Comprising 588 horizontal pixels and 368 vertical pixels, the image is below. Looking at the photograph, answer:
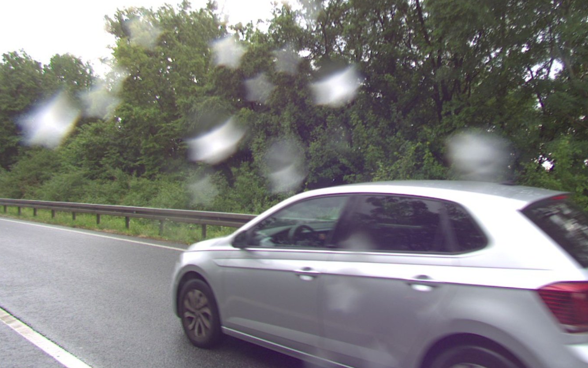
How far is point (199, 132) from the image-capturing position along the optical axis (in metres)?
17.9

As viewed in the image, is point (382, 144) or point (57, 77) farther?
point (57, 77)

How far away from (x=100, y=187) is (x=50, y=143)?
936cm

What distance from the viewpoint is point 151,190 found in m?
17.6

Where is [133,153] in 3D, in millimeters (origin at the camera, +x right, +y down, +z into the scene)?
(-7520, -1396, 21161)

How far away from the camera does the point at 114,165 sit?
21.3m

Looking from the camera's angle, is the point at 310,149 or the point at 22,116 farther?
the point at 22,116

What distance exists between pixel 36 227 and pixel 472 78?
14532 mm

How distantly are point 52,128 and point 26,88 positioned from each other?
10.4ft

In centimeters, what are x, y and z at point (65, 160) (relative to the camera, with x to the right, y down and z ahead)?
(-1185, -118, 2356)

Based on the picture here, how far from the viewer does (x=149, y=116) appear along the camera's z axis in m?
18.6

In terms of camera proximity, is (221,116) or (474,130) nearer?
(474,130)

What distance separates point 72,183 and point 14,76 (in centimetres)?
1878

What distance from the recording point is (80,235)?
498 inches

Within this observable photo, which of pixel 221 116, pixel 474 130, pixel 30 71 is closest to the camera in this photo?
pixel 474 130

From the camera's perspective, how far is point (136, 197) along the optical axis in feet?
58.8

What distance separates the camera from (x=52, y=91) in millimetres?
35965

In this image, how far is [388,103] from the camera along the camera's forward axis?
11.8 m

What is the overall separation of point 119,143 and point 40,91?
53.5 feet

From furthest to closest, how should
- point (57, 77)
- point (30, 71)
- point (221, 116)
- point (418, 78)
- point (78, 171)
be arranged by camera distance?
point (57, 77) > point (30, 71) > point (78, 171) > point (221, 116) > point (418, 78)

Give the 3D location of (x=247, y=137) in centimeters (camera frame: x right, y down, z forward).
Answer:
(-163, -160, 1574)

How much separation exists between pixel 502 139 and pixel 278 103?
27.4 ft

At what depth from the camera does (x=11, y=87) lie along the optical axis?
32.5m
